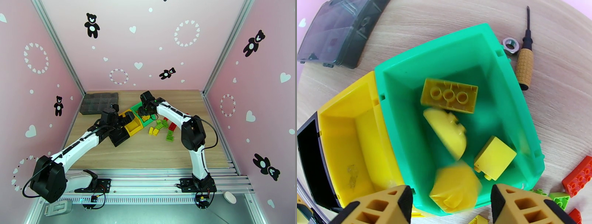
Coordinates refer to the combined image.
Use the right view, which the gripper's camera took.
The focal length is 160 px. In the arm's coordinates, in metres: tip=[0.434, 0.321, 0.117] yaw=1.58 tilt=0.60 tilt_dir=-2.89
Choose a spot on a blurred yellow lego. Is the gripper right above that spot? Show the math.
Blurred yellow lego: pixel (456, 188)
Going straight down, the gripper lands at: (459, 173)
Error right in the image ≈ -0.002 m
Error up in the image ≈ -0.011 m
Image right, in the arm's axes = (cos(yaw), sin(yaw)) = (cos(1.58), sin(1.58)) = (-0.009, 1.000)
Image up, in the arm's axes = (-sin(yaw), cos(yaw)) = (-1.000, -0.009)
Move = error right · image right + error up · image up = -0.002 · (-0.009, 1.000) + (-0.011) · (-1.000, -0.009) = (0.011, -0.002) m
New position = tip + move = (0.434, 0.321) + (0.011, -0.002) = (0.445, 0.319) m
Length of the move = √(0.011² + (-0.002)²) = 0.011 m
Lined up (within 0.02 m)? 0.011 < 0.02, so yes
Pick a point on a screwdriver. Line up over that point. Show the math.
Screwdriver: pixel (524, 63)
Going straight down, the gripper lands at: (459, 173)
Error right in the image ≈ 0.082 m
Error up in the image ≈ 0.122 m
Image right, in the arm's axes = (cos(yaw), sin(yaw)) = (cos(1.58), sin(1.58)) = (-0.009, 1.000)
Image up, in the arm's axes = (-sin(yaw), cos(yaw)) = (-1.000, -0.009)
Move = error right · image right + error up · image up = 0.082 · (-0.009, 1.000) + 0.122 · (-1.000, -0.009) = (-0.123, 0.081) m
New position = tip + move = (0.434, 0.321) + (-0.123, 0.081) = (0.311, 0.402) m
Length of the move = √((-0.123)² + 0.081²) = 0.147 m
Lined up before moving (within 0.02 m)? 0.147 ≥ 0.02, so no
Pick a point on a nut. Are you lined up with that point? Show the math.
Nut: pixel (510, 44)
Going straight down, the gripper lands at: (459, 173)
Error right in the image ≈ 0.070 m
Error up in the image ≈ 0.157 m
Image right, in the arm's axes = (cos(yaw), sin(yaw)) = (cos(1.58), sin(1.58)) = (-0.009, 1.000)
Image up, in the arm's axes = (-sin(yaw), cos(yaw)) = (-1.000, -0.009)
Move = error right · image right + error up · image up = 0.070 · (-0.009, 1.000) + 0.157 · (-1.000, -0.009) = (-0.158, 0.069) m
New position = tip + move = (0.434, 0.321) + (-0.158, 0.069) = (0.276, 0.390) m
Length of the move = √((-0.158)² + 0.069²) = 0.172 m
Lined up (within 0.02 m)? 0.172 ≥ 0.02, so no
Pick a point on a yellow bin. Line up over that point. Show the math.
Yellow bin: pixel (345, 147)
Going straight down, the gripper lands at: (459, 173)
Error right in the image ≈ -0.170 m
Error up in the image ≈ 0.012 m
Image right, in the arm's axes = (cos(yaw), sin(yaw)) = (cos(1.58), sin(1.58)) = (-0.009, 1.000)
Image up, in the arm's axes = (-sin(yaw), cos(yaw)) = (-1.000, -0.009)
Move = error right · image right + error up · image up = -0.170 · (-0.009, 1.000) + 0.012 · (-1.000, -0.009) = (-0.010, -0.170) m
New position = tip + move = (0.434, 0.321) + (-0.010, -0.170) = (0.424, 0.151) m
Length of the move = √((-0.010)² + (-0.170)²) = 0.170 m
Lined up before moving (within 0.02 m)? 0.170 ≥ 0.02, so no
